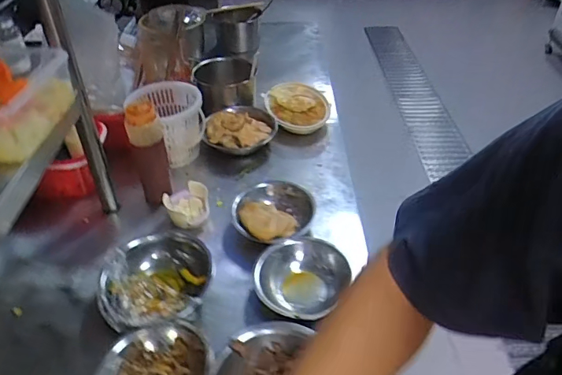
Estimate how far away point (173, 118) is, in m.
1.028
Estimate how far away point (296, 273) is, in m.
0.733
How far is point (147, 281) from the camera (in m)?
0.732
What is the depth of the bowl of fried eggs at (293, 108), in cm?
122.5
